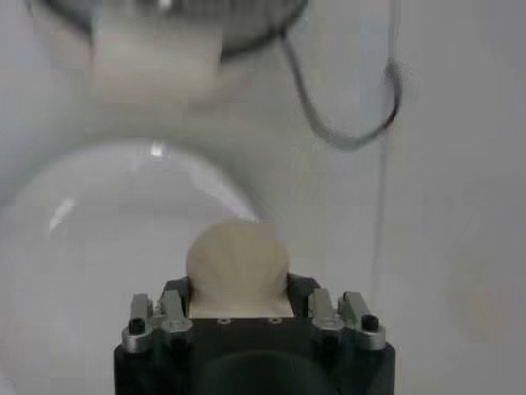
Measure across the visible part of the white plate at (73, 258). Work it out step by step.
Actual size: about 29.4 cm
Edges: (5, 369), (180, 151)
Size in pixels = sqrt((180 - 5)^2 + (369 - 151)^2) = 280 px
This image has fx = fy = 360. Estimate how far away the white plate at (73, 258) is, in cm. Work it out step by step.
Depth = focal length * actual size / size in pixels = 360 * 29.4 / 280 = 37.8 cm
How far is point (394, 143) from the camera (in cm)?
52.6
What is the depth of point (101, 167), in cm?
38.7
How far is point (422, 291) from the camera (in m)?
0.53
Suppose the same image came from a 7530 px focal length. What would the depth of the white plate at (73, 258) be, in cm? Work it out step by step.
Depth = focal length * actual size / size in pixels = 7530 * 29.4 / 280 = 790.6 cm
